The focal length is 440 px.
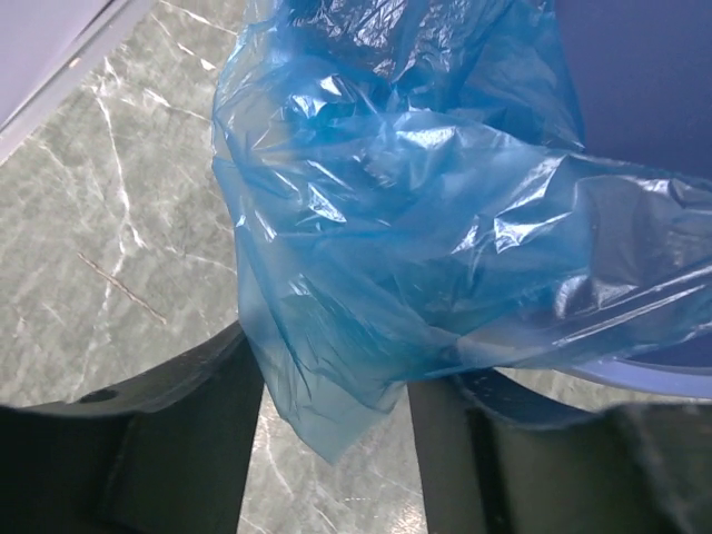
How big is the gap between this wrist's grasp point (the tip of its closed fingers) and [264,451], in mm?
258

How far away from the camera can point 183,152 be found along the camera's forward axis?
1.365 ft

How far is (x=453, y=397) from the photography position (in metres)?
0.08

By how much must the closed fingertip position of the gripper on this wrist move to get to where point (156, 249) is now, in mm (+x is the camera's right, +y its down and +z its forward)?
(-174, -36, 245)

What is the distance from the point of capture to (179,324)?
380mm

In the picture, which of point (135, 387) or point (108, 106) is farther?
point (108, 106)

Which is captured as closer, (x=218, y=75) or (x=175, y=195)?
(x=175, y=195)

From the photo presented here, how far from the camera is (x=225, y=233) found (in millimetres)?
400

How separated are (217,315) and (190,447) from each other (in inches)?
12.46

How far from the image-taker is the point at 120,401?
0.07 metres

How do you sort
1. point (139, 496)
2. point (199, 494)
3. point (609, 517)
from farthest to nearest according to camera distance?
1. point (199, 494)
2. point (139, 496)
3. point (609, 517)

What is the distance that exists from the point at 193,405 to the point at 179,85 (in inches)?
17.12

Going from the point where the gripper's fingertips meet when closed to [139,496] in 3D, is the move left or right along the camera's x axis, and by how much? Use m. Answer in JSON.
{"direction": "left", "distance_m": 0.026}

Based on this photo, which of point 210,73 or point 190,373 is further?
point 210,73

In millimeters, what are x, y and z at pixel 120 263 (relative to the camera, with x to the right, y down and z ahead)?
(-211, -6, 391)

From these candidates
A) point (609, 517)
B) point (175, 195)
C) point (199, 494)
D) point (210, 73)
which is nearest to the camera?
point (609, 517)

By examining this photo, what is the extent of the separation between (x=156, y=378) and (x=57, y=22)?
0.51 metres

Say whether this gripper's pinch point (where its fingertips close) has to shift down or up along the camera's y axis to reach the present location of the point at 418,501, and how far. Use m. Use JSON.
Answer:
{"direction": "down", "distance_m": 0.173}

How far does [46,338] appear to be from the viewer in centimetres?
37.4

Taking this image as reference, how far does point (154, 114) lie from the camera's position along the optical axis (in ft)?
1.39

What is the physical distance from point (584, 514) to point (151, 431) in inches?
2.21

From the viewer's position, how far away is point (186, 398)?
3.06 inches

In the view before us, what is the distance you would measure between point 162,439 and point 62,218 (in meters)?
0.41

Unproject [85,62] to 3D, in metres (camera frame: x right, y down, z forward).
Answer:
(-0.274, -0.210, 0.437)

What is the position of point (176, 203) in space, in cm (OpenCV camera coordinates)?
(-16.6, -6.2, 40.5)

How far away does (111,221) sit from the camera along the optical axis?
39.9 cm

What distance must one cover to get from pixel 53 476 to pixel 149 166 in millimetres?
417
